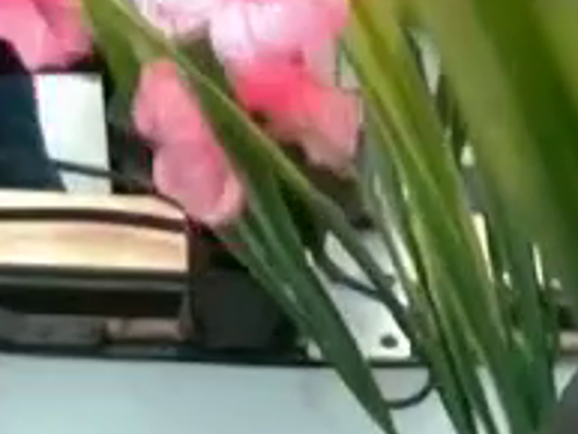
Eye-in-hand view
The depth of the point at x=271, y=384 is 500 millimetres.
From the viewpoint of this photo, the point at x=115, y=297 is 547 millimetres away.
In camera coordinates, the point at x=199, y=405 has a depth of 489 millimetres.
